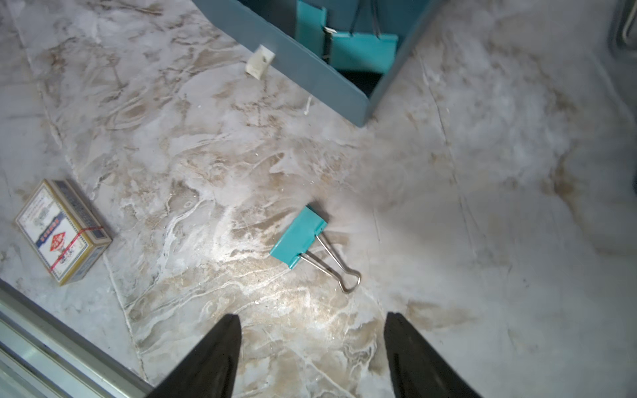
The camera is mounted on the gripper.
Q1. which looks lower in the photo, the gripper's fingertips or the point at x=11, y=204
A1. the gripper's fingertips

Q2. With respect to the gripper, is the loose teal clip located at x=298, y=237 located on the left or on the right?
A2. left

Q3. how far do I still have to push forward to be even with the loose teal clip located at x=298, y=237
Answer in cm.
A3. 9.5 centimeters

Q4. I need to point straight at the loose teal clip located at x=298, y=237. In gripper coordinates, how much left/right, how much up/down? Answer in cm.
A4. left by 1.5 centimeters, then down by 2.7 centimeters

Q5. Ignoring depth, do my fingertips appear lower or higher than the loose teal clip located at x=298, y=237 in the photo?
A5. lower

